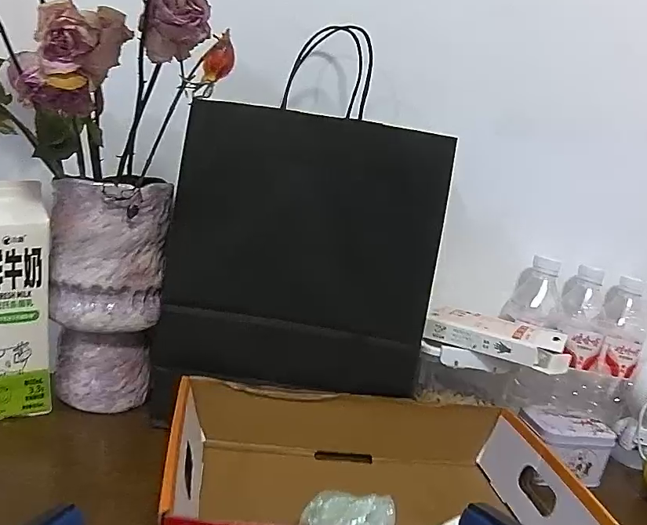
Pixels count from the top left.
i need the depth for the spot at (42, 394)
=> 52.7 cm.
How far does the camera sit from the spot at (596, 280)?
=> 64.0 cm.
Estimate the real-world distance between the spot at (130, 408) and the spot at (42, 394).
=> 9.6 cm.
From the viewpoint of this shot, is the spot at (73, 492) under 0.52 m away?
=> Yes.
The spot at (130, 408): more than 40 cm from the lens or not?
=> Yes.
